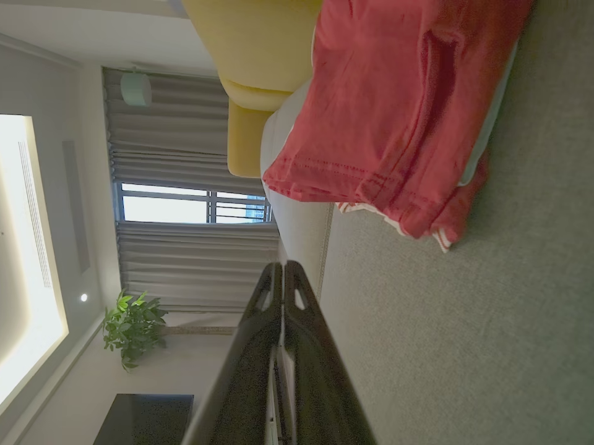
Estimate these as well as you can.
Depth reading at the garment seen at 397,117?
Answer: ~0.6 ft
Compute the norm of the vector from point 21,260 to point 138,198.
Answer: ~4.8 ft
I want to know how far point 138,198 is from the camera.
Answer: ~12.3 ft
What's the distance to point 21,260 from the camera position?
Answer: ~8.1 ft
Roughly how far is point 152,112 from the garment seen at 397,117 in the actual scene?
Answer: ~12.4 ft
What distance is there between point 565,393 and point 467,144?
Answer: ~0.4 ft
